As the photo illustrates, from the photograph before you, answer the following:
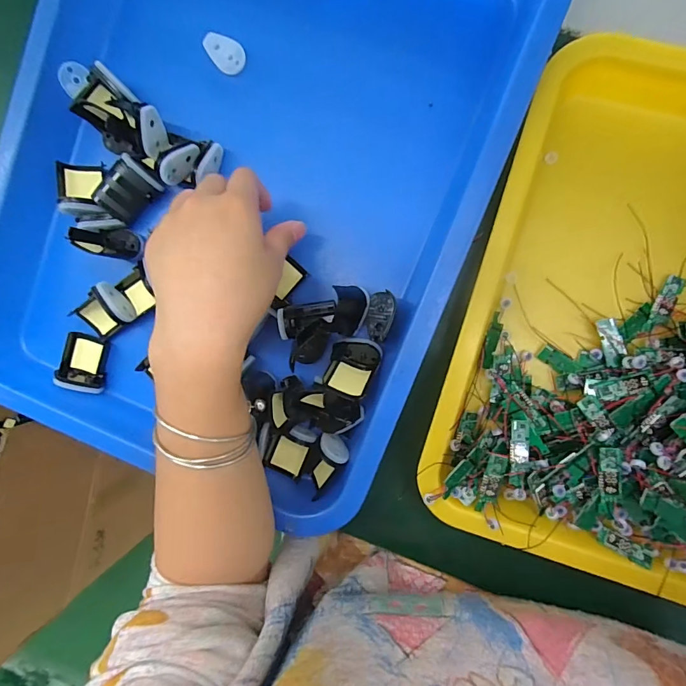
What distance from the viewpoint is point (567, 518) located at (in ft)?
0.921

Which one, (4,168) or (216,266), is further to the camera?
(4,168)

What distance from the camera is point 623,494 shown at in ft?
0.868

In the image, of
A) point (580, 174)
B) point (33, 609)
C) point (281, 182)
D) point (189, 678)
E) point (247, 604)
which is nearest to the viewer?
point (189, 678)

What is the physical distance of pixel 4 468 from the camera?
21.49 inches

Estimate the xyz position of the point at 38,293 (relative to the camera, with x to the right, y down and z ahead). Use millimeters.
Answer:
(-257, -42, 344)

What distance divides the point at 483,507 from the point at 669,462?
0.116 meters

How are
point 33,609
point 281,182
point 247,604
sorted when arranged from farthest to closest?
point 33,609 > point 281,182 > point 247,604

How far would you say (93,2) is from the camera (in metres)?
0.295

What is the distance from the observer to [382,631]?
22.5 centimetres

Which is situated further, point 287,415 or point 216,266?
point 287,415

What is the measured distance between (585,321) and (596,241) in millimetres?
56

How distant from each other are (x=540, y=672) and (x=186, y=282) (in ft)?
0.859

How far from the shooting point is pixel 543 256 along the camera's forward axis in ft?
0.953

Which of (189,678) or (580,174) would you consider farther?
(580,174)

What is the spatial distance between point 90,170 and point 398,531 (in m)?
0.369

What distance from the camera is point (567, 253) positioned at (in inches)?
11.35

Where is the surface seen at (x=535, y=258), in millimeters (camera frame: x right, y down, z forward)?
(137, -60, 291)

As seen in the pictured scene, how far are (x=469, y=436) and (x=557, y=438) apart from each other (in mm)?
58

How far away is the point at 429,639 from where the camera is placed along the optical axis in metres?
0.220

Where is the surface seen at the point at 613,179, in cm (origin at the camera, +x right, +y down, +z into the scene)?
(18.4, -11.1, 27.8)

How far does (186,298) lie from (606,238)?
0.912 ft

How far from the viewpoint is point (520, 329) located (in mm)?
295
